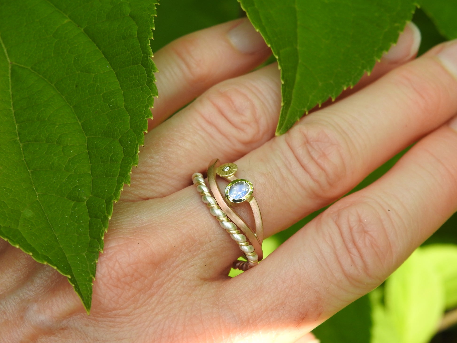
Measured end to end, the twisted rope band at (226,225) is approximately 0.8 inches.
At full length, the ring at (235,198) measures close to 0.8 inches.
